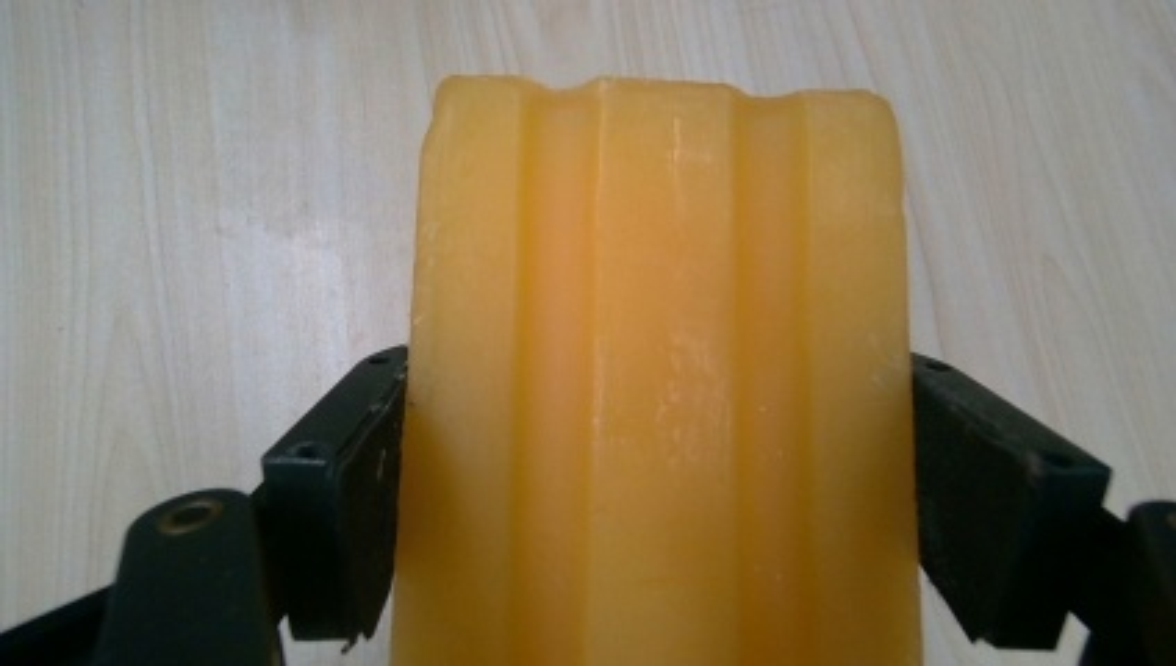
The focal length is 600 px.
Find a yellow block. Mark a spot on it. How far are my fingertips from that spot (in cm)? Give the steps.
Where the fingertips would meet: at (634, 379), depth ≈ 11.2 cm
Yellow block: at (658, 487), depth ≈ 7.7 cm
Ahead = object depth - fingertip depth = 7.7 - 11.2 = -3.5 cm
Right of the fingertips ≈ 0.0 cm
Down from the fingertips ≈ 1.1 cm
Straight-line distance = √(ahead² + right² + down²) = √((-3.5)² + 0.0² + 1.1²) = 3.7 cm
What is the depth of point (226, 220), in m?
0.220
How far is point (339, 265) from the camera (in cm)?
22.1
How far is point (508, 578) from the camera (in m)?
0.078
